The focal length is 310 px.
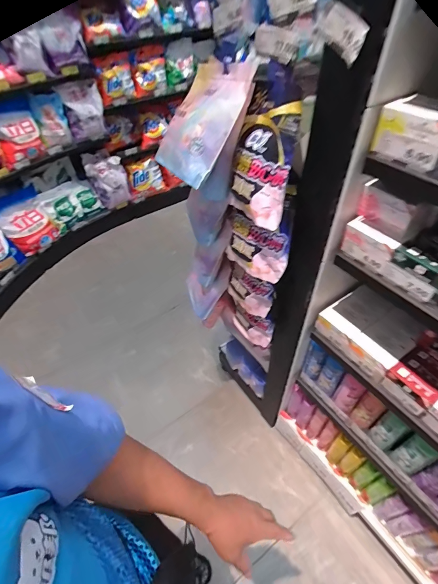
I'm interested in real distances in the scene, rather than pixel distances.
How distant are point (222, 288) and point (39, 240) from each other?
1.421m

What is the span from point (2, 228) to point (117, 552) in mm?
1812

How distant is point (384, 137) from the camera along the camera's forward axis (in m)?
0.459

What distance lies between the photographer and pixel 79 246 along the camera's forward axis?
205.3 centimetres

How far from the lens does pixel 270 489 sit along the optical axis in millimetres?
1202

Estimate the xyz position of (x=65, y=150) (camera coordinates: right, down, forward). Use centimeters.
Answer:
(-87.6, -80.4, 175.0)

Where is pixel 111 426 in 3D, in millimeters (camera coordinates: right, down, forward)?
(-119, 149, 340)

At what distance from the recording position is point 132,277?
1.855m

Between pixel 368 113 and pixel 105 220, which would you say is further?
pixel 105 220

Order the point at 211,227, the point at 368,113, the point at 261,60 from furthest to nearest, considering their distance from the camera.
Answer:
the point at 211,227 → the point at 261,60 → the point at 368,113

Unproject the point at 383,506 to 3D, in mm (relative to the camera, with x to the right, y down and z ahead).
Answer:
(514, 668, 957)

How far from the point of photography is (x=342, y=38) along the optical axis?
40.7 cm

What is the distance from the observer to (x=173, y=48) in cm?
174.9

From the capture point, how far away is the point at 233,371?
4.547 ft

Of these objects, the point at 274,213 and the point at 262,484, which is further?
the point at 262,484

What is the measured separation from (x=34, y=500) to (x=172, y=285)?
161.2 cm

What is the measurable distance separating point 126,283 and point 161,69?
125.4 centimetres

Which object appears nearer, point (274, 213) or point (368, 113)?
point (368, 113)

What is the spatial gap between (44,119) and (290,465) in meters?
2.158

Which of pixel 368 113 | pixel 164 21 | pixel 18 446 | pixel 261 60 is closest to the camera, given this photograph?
pixel 18 446

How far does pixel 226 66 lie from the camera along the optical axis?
0.596 meters

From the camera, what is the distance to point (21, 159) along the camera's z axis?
1.632 meters

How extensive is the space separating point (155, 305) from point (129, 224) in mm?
775
